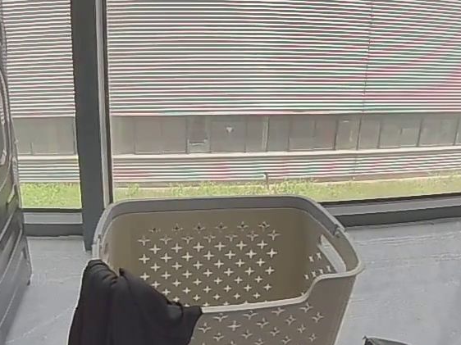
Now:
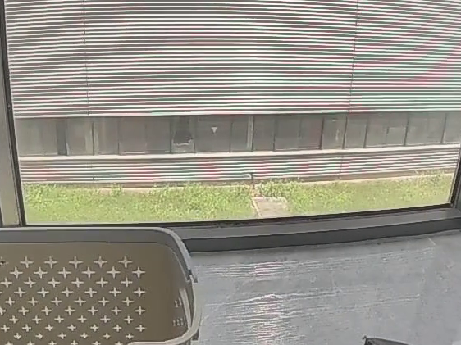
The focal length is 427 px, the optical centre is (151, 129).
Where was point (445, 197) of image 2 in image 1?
out of view
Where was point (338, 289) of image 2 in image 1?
[404, 261]
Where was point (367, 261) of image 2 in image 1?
[424, 239]
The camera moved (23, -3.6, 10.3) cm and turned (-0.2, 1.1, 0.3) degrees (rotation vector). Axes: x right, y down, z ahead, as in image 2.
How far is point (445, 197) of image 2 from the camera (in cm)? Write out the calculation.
Match in image 1: out of view, so can't triangulate
Depth by eye ≈ 128.1 cm
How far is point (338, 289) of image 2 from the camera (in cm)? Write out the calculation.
Match in image 1: (404, 261)
Lens distortion: too large to triangulate
Depth by eye ≈ 99.4 cm
